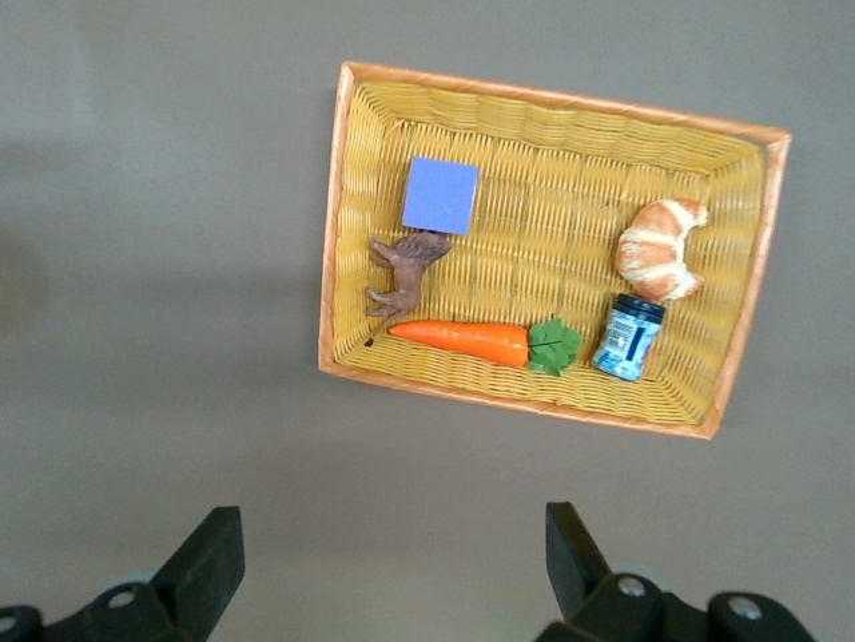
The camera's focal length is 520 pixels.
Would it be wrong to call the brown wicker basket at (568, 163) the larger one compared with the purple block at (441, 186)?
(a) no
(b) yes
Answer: a
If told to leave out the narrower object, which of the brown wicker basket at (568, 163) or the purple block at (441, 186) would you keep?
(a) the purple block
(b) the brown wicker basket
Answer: b
